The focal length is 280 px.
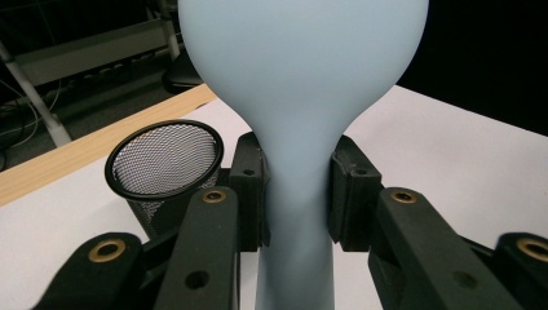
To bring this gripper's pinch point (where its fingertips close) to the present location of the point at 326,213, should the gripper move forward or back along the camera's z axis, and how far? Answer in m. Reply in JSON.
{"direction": "back", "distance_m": 0.018}

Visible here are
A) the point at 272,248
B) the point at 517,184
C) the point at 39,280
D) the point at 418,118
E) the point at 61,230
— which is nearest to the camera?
the point at 272,248

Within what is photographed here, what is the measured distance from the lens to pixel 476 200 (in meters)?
0.302

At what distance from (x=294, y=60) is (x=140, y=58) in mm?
2298

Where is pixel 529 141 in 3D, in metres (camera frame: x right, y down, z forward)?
(0.341, -0.019, 0.371)

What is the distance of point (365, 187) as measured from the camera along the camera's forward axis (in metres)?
0.079

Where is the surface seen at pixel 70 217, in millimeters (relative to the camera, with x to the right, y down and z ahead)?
(-217, 67, 297)

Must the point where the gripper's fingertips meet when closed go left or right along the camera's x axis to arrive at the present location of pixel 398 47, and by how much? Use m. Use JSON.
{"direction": "right", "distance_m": 0.023}

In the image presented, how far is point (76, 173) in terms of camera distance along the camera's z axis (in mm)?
344

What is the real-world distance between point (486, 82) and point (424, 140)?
0.311 m

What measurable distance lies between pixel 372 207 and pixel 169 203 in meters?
0.159

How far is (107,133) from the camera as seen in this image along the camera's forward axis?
0.435 meters

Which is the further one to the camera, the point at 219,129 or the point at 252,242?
the point at 219,129

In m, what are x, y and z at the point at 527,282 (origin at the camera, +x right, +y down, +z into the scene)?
(0.049, 0.024, 0.054)

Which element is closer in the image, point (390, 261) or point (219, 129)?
point (390, 261)

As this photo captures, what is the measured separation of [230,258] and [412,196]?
5.0cm

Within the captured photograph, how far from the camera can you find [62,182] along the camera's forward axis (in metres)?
0.333

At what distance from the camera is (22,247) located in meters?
0.272

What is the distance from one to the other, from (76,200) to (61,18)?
1574mm

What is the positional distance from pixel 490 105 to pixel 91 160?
731 millimetres

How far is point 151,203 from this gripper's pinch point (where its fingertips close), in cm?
13.2

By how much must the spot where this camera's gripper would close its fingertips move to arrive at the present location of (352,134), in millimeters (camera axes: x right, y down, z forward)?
(97, -30, 273)

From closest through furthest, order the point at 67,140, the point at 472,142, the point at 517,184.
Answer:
the point at 517,184, the point at 472,142, the point at 67,140

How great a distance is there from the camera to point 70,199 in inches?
12.37

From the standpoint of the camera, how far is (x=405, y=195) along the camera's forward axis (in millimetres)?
74

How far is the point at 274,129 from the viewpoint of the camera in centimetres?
8.8

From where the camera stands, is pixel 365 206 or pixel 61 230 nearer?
pixel 365 206
